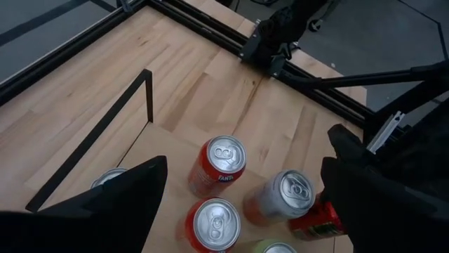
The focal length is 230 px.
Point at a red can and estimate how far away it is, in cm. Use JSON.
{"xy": [217, 169], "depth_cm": 28.7}
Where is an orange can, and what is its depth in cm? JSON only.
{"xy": [208, 228], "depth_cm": 24.9}
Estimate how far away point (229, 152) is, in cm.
30.5
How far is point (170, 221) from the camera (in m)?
0.352
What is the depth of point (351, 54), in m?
2.365
